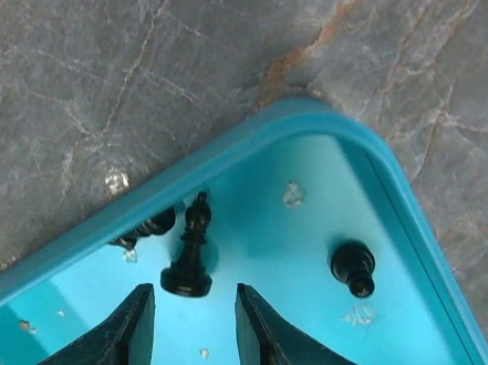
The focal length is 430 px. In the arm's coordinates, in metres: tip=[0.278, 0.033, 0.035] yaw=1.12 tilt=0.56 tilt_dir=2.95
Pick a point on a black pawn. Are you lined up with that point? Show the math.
Black pawn: at (185, 279)
Spot straight below the gripper: (196, 284)
Error right in the picture ≈ -0.004 m
Error up in the picture ≈ 0.001 m
Picture right, in the arm's axes = (cos(yaw), sin(yaw)) = (cos(1.12), sin(1.12)) = (0.436, 0.900)
Picture up, in the arm's axes = (-sin(yaw), cos(yaw)) = (-0.900, 0.436)
Move = error right × picture right + error up × picture up = -0.004 × (0.436, 0.900) + 0.001 × (-0.900, 0.436) = (-0.003, -0.003) m
Goal = tip + move = (0.278, 0.033) + (-0.003, -0.003) = (0.275, 0.030) m
Length of the move = √((-0.003)² + (-0.003)²) = 0.004 m
Lined up (within 0.02 m)? 0.004 < 0.02, so yes
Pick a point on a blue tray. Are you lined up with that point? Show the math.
Blue tray: at (301, 180)
Spot straight below the gripper: (196, 284)
Error right in the picture ≈ 0.036 m
Error up in the picture ≈ 0.036 m
Picture right, in the arm's axes = (cos(yaw), sin(yaw)) = (cos(1.12), sin(1.12)) = (0.436, 0.900)
Picture up, in the arm's axes = (-sin(yaw), cos(yaw)) = (-0.900, 0.436)
Move = error right × picture right + error up × picture up = 0.036 × (0.436, 0.900) + 0.036 × (-0.900, 0.436) = (-0.017, 0.048) m
Goal = tip + move = (0.278, 0.033) + (-0.017, 0.048) = (0.261, 0.081) m
Length of the move = √((-0.017)² + 0.048²) = 0.051 m
Lined up (within 0.02 m)? 0.051 ≥ 0.02, so no
